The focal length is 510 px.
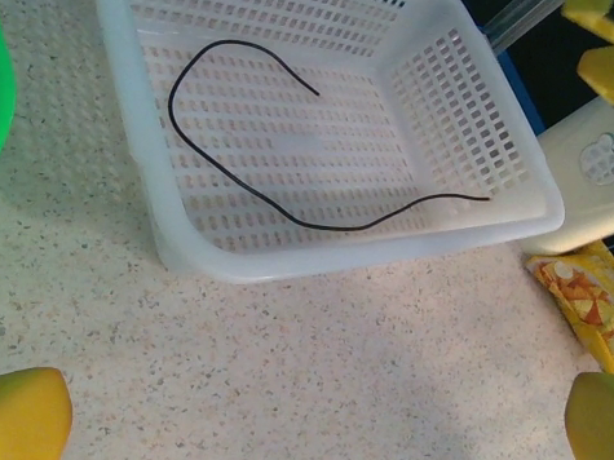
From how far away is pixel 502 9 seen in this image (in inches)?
29.24

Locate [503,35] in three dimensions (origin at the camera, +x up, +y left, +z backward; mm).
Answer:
(297, -300, -754)

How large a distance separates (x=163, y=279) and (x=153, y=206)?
0.357 ft

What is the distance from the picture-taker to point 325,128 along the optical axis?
1.446ft

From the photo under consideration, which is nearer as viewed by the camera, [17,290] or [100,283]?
[17,290]

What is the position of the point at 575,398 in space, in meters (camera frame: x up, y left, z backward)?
(-0.031, -0.049, -0.092)

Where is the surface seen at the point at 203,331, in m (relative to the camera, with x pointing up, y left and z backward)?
(-0.062, 0.064, -0.312)

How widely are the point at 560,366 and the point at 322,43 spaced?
39.0 cm

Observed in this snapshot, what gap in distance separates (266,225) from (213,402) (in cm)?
12.6

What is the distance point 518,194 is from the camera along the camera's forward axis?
1.398ft

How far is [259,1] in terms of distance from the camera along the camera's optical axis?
40.7 centimetres

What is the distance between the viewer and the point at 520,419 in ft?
1.423

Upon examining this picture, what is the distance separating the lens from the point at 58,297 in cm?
27.4

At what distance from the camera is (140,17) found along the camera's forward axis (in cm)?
36.8

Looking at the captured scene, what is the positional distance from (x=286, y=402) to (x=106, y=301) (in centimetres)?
12.7

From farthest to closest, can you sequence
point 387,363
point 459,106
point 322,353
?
point 459,106 → point 387,363 → point 322,353

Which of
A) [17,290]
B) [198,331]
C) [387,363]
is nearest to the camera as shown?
[17,290]

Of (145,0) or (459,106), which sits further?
(459,106)

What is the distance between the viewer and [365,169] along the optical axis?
17.63 inches

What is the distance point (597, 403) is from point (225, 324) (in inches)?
10.19

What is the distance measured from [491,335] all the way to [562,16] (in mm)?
517

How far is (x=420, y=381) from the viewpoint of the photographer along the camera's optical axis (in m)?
0.391

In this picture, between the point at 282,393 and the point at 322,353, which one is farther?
the point at 322,353
